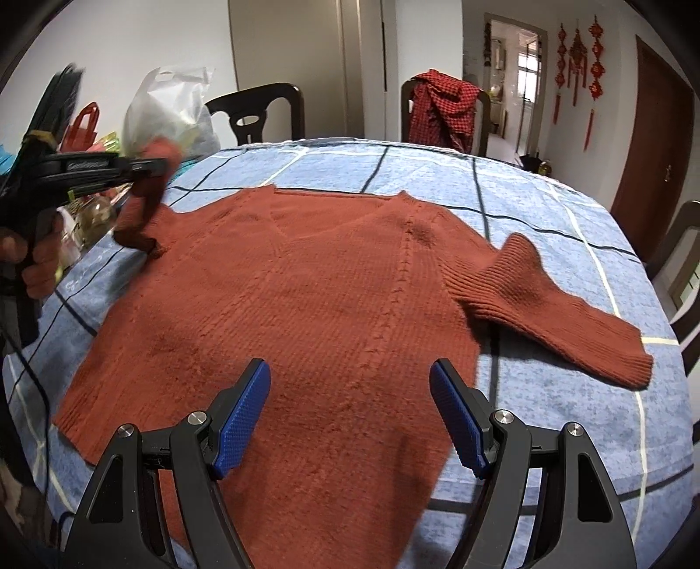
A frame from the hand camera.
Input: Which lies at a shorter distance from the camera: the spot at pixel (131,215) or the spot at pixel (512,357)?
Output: spot at pixel (512,357)
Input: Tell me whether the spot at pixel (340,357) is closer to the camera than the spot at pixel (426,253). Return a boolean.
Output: True
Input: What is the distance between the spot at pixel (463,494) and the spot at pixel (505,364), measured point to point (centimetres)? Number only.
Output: 9.1
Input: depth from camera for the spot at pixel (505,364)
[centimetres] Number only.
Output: 15.8
